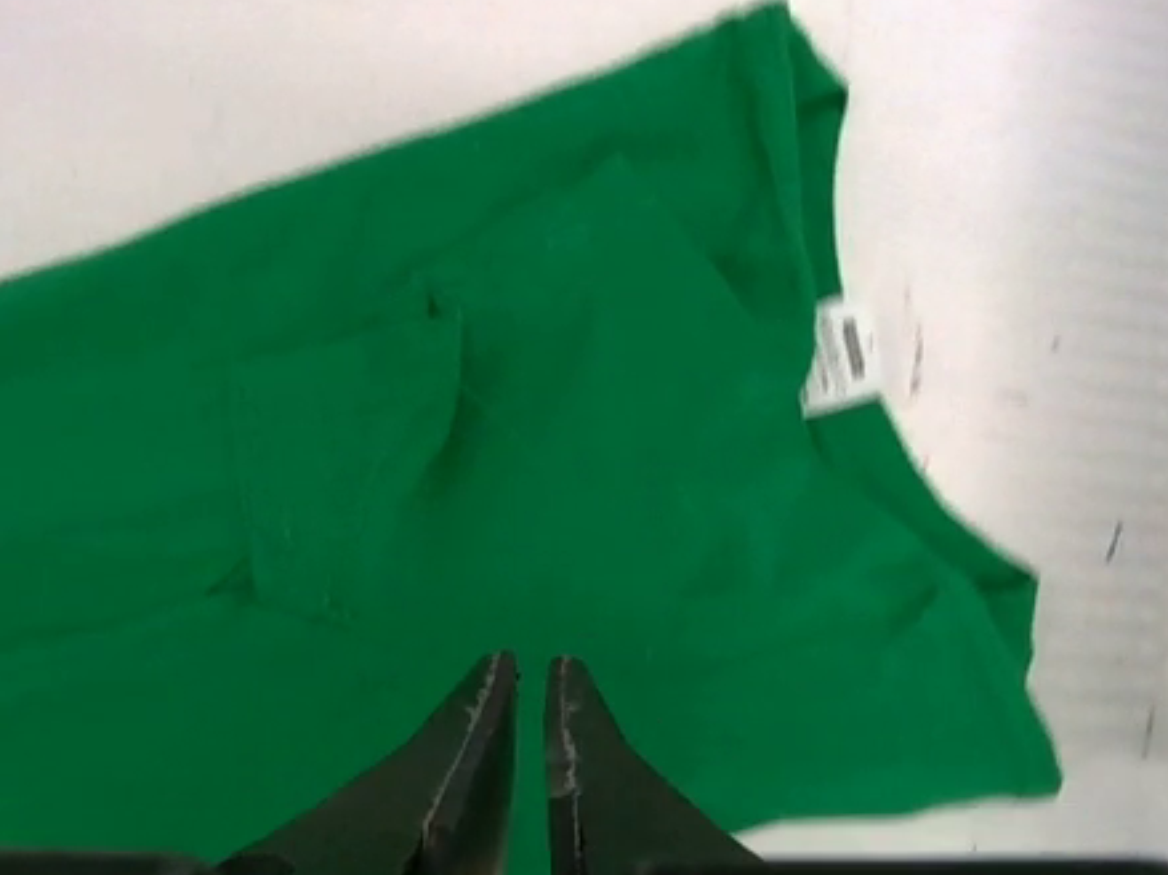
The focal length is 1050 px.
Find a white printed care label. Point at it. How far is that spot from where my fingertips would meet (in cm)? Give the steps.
Where the fingertips would meet: pixel (528, 685), depth ≈ 14.9 cm
White printed care label: pixel (847, 355), depth ≈ 32.4 cm
Ahead = object depth - fingertip depth = 32.4 - 14.9 = 17.5 cm
Right of the fingertips ≈ 9.2 cm
Down from the fingertips ≈ -8.3 cm
Total distance = √(ahead² + right² + down²) = √(17.5² + 9.2² + (-8.3)²) = 21.4 cm
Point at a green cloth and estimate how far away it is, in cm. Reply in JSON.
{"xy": [113, 546], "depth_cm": 30.4}
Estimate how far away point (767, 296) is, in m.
0.32
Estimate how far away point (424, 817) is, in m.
0.09
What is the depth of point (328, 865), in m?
0.08
